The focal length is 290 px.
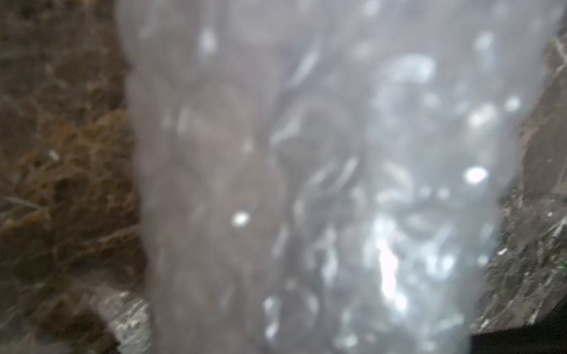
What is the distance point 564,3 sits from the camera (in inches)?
6.67

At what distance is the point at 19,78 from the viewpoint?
0.06m

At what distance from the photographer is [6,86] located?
0.06 m

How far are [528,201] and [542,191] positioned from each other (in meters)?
0.02

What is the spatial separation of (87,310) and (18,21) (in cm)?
7.1

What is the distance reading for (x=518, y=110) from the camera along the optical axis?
6.88 inches

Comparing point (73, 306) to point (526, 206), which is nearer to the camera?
point (73, 306)

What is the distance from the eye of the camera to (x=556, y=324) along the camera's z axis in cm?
10.7

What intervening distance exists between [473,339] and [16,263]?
0.520ft

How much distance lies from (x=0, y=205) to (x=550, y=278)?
381 millimetres

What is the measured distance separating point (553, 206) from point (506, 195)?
0.249 ft

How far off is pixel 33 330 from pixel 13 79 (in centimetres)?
6.2

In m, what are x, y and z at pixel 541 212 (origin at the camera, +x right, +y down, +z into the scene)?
(0.181, 0.025, 0.229)

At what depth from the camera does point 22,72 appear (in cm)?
6.1

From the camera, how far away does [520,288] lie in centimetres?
25.2

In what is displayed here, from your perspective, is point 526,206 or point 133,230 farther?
point 526,206

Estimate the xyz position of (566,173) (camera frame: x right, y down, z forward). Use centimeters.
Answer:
(19.7, -0.1, 23.2)

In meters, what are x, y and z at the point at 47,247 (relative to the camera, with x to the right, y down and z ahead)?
(-0.062, 0.017, 0.070)

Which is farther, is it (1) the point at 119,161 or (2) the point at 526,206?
(2) the point at 526,206

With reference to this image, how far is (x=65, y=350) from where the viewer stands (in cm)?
7.7

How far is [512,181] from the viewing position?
0.19 meters
